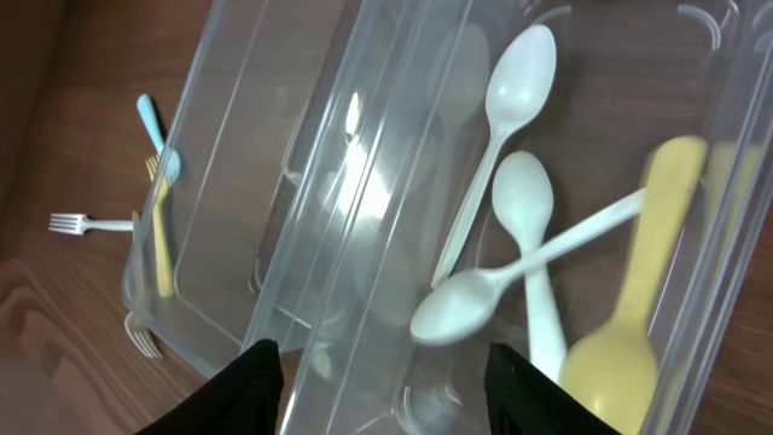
To place a cup beside the thin handle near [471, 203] on the side away from the yellow spoon near [608, 380], should it go left or right of the thin handle in the image? left
Suppose the yellow spoon near [608, 380] moved straight down the image without any sideways drift. Would it end up in the left half of the frame? no
Panning which way, left or right, would bring the white spoon near [524, 71] through the centre of the view before it exits? right
If pixels are streamed from the bottom row upward, does the thin handle arrive after the yellow spoon near [608, 380]? yes
